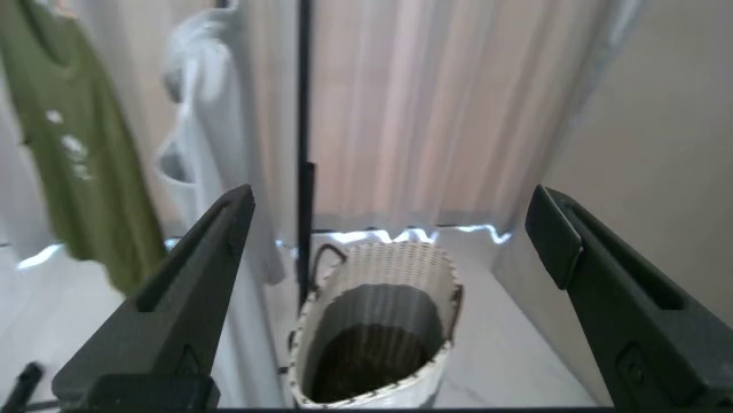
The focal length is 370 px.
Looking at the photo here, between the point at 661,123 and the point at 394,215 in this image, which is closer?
the point at 661,123

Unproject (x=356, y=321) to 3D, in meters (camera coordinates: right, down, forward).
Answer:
(-0.022, 0.348, 1.107)

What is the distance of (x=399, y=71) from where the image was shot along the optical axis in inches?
52.12

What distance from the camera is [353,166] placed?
4.983 ft

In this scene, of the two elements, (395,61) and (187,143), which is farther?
(395,61)

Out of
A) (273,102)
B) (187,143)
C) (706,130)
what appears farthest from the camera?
(273,102)

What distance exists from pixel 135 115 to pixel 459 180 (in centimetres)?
130.6

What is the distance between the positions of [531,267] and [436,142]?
62.7 cm

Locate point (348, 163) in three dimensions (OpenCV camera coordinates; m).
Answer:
(-0.063, -0.173, 1.506)

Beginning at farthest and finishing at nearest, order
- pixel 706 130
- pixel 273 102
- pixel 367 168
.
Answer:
pixel 367 168 > pixel 273 102 > pixel 706 130

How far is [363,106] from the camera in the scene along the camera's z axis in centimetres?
137.0

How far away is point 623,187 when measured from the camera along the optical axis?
1.108 metres

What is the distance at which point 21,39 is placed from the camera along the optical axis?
1.571ft

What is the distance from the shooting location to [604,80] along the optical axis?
1.197 meters

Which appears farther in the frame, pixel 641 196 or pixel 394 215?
pixel 394 215

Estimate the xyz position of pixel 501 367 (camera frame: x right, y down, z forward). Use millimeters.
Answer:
(462, 545, 1230)

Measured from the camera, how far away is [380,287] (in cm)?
106.5

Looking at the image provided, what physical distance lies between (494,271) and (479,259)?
89 millimetres

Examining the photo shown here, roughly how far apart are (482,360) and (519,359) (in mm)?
136

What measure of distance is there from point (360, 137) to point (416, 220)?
544 millimetres

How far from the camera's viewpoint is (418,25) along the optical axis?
122.7cm

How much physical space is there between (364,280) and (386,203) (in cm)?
69.3

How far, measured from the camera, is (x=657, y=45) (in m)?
1.033
